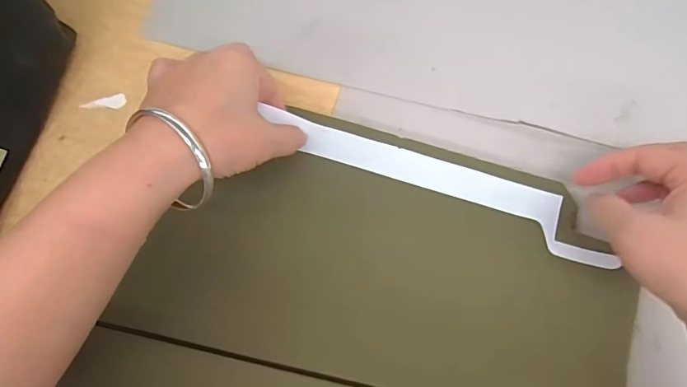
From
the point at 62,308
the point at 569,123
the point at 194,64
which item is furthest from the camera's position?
the point at 569,123

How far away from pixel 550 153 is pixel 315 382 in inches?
9.10

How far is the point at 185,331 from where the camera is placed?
0.29 metres

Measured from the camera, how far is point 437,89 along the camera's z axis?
35.3 cm

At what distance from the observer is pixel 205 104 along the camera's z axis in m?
0.25

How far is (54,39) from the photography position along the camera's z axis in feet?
1.07

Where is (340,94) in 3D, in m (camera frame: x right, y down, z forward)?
(-0.002, -0.074, 0.350)

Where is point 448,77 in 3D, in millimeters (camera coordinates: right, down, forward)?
(79, -87, 353)

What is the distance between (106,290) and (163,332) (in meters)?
0.06

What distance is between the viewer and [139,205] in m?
0.23

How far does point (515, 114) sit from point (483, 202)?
0.07 meters

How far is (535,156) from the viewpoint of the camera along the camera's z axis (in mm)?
337

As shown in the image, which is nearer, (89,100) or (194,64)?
(194,64)

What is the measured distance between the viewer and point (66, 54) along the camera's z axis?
1.130 ft

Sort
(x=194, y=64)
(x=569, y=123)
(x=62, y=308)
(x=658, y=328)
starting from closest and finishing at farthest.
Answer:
1. (x=62, y=308)
2. (x=194, y=64)
3. (x=658, y=328)
4. (x=569, y=123)

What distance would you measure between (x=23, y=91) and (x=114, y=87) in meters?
0.06

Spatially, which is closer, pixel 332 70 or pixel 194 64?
pixel 194 64

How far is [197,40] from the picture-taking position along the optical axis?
14.23 inches

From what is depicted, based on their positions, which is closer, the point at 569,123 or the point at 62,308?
the point at 62,308

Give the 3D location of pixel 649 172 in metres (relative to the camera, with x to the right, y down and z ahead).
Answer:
(0.181, -0.012, 0.277)

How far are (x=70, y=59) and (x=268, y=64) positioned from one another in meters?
0.15

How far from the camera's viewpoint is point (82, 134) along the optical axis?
34.2 cm

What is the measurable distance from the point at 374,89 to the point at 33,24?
23.3 centimetres
